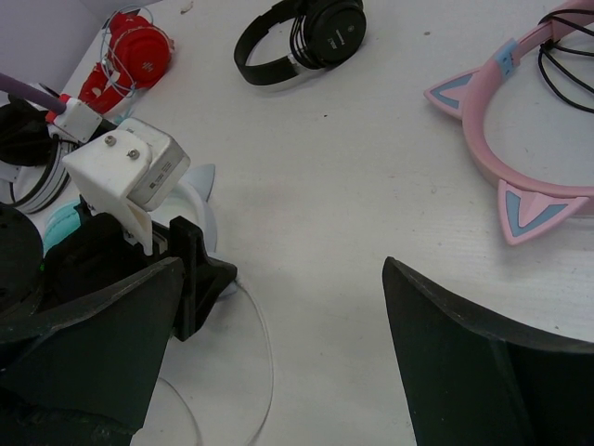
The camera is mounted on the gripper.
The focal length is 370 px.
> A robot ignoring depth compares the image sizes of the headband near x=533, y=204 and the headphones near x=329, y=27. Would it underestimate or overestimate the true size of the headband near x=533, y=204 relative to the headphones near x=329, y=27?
overestimate
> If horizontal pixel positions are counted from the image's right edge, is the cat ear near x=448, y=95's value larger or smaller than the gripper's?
smaller
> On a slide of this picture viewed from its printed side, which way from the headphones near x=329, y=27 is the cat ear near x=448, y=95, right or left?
right
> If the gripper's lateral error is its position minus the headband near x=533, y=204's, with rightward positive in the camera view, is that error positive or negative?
negative
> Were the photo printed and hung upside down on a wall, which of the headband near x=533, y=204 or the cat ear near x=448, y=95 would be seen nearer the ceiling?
the headband
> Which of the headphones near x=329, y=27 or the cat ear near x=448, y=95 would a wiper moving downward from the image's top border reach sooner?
the headphones
